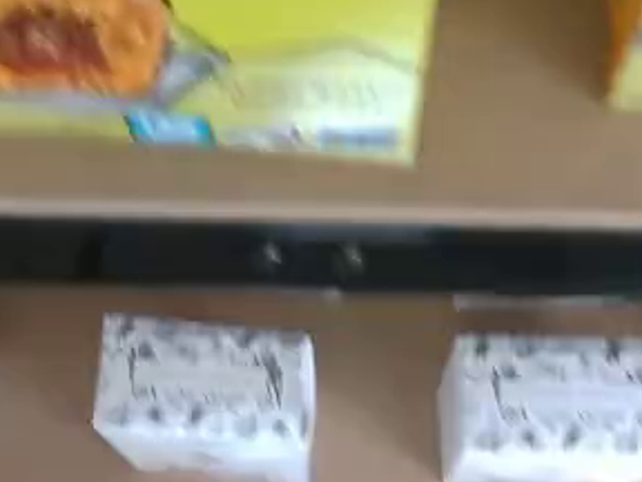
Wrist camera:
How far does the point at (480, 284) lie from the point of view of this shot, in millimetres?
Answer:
356 mm.
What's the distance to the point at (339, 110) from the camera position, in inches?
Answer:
11.6 in.
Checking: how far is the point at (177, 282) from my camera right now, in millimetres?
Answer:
362 mm.
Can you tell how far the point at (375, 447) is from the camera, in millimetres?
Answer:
954 mm.
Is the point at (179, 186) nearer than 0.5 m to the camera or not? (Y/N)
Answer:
Y.
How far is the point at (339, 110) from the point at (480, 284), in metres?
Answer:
0.083 m.
